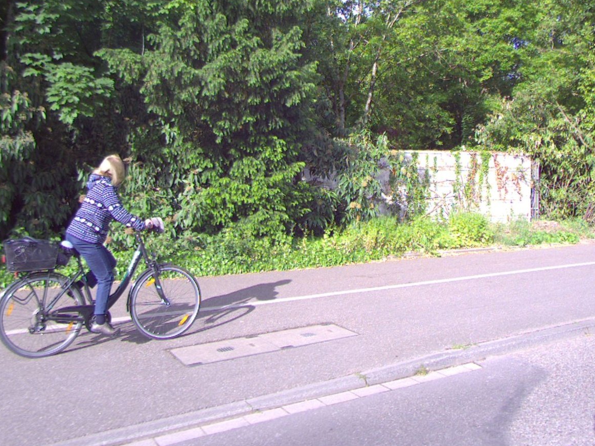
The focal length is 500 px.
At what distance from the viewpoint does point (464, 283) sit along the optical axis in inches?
296

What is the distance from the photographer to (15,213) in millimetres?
9938

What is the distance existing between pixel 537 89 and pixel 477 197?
4.67 metres

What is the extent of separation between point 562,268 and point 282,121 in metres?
5.36

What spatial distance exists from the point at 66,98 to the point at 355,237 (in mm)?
5791

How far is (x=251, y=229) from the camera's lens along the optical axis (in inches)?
351

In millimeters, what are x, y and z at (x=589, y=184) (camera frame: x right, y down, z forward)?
(10625, -1383, 18759)

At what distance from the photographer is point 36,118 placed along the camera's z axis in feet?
24.9

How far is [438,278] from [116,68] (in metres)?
5.58

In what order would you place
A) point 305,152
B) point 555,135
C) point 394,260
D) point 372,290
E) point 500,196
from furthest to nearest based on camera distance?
point 555,135 > point 500,196 > point 305,152 > point 394,260 > point 372,290

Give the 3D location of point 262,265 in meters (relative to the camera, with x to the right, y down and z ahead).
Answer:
(-0.59, 0.68, 8.39)

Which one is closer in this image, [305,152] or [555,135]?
[305,152]

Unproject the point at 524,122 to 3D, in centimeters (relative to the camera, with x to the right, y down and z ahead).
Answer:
(1016, -432, 2282)

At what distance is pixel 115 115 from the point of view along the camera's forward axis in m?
11.3

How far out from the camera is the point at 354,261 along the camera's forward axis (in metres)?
9.32

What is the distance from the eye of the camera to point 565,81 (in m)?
19.4

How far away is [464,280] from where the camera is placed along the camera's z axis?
7.77 metres

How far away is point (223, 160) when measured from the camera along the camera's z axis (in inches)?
360

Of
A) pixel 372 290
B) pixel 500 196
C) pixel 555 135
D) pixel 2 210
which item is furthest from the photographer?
pixel 555 135

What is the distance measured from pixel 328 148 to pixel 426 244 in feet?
9.30

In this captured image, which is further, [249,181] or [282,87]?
[249,181]

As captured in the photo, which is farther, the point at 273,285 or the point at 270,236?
the point at 270,236

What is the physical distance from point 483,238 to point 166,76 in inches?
313
